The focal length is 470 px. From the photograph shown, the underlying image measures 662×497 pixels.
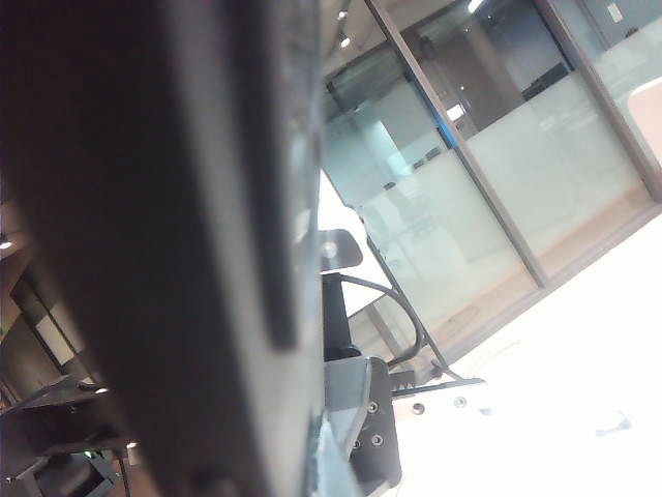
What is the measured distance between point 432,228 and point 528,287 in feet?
2.780

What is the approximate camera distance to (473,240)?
3.551 meters

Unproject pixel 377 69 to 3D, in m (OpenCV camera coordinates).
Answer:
(0.298, -1.319, 3.512)

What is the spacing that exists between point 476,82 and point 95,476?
3.665 m

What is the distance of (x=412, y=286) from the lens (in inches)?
139.91

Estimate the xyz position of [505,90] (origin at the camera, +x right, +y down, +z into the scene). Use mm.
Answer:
(1269, -1179, 3562)

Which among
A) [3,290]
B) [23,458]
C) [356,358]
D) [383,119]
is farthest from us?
[3,290]

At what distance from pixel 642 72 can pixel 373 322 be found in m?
2.769

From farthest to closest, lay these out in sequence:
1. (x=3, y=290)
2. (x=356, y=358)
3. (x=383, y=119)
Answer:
1. (x=3, y=290)
2. (x=383, y=119)
3. (x=356, y=358)

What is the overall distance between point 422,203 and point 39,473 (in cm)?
328.5

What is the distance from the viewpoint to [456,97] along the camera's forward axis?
11.707 ft

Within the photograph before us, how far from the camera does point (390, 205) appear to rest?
353.9 cm

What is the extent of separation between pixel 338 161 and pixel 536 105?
5.073ft

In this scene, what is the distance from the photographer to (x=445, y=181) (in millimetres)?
3536

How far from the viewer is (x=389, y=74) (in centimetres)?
351.4

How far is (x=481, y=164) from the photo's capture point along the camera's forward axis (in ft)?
11.714

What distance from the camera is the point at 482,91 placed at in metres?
3.566

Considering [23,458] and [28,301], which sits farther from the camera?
[28,301]

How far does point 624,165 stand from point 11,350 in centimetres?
607.3

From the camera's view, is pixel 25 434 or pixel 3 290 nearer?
pixel 25 434

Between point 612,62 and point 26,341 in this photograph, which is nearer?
point 612,62

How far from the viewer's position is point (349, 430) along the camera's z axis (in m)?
0.191

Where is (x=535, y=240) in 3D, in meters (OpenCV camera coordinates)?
(1.501, -0.048, 3.572)
